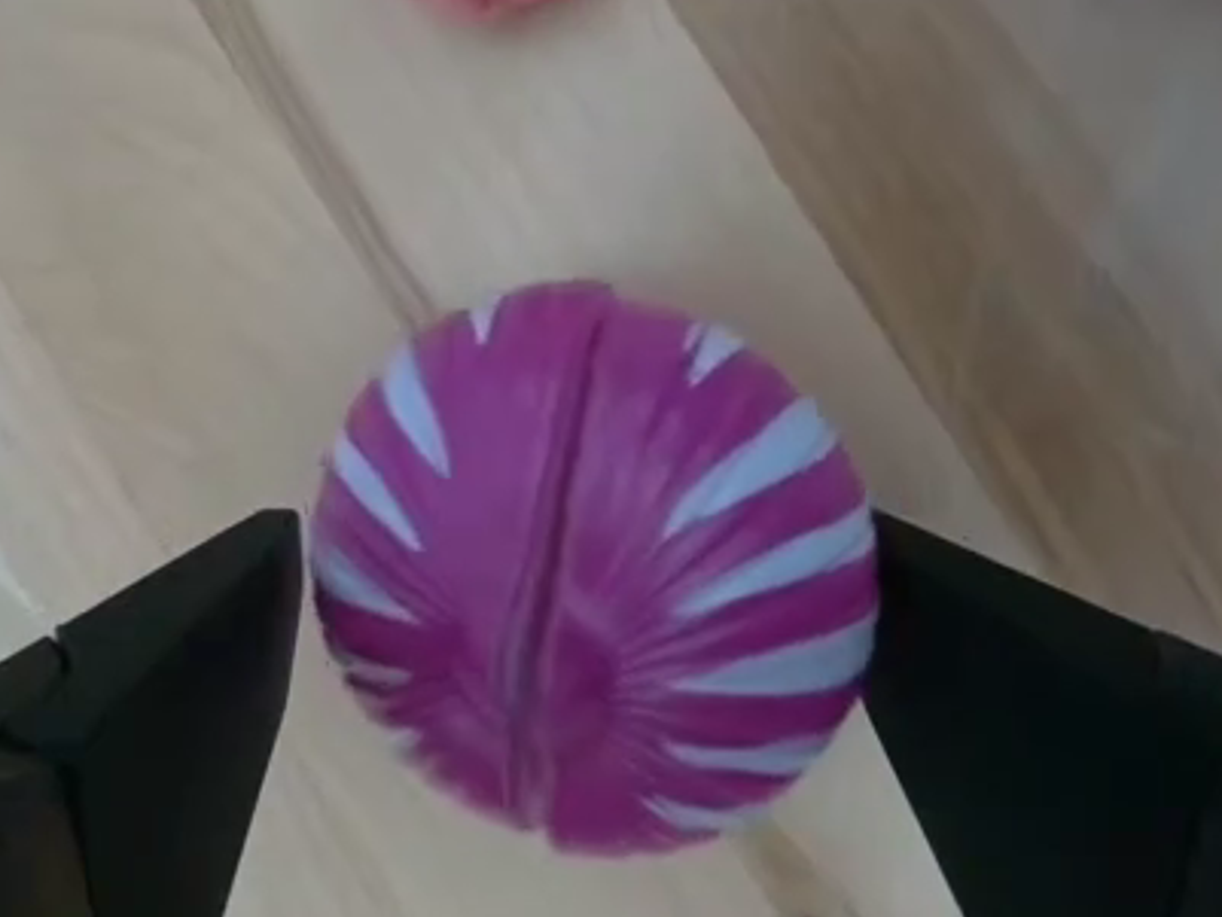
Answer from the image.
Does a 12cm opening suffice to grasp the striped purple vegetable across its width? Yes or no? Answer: yes
